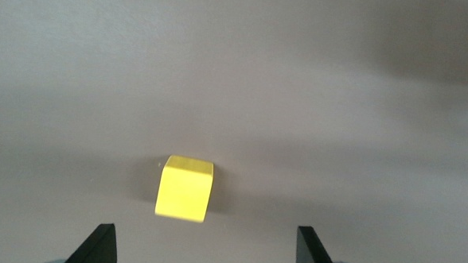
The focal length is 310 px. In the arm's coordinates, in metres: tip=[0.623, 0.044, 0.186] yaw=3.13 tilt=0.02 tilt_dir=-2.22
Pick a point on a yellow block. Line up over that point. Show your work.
Yellow block: at (188, 176)
Where the gripper would land: (216, 158)
Offset right in the image ≈ -0.027 m
Offset up in the image ≈ -0.008 m
Image right, in the arm's axes = (cos(yaw), sin(yaw)) = (cos(3.13), sin(3.13)) = (-1.000, 0.012)
Image up, in the arm's axes = (-sin(yaw), cos(yaw)) = (-0.012, -1.000)
Move = offset right × image right + offset up × image up = -0.027 × (-1.000, 0.012) + (-0.008) × (-0.012, -1.000) = (0.027, 0.008) m
Target = tip + move = (0.623, 0.044) + (0.027, 0.008) = (0.650, 0.052) m
Distance to move = √(0.027² + 0.008²) = 0.028 m
Already lined up (within 0.02 m)? 0.028 ≥ 0.02, so no
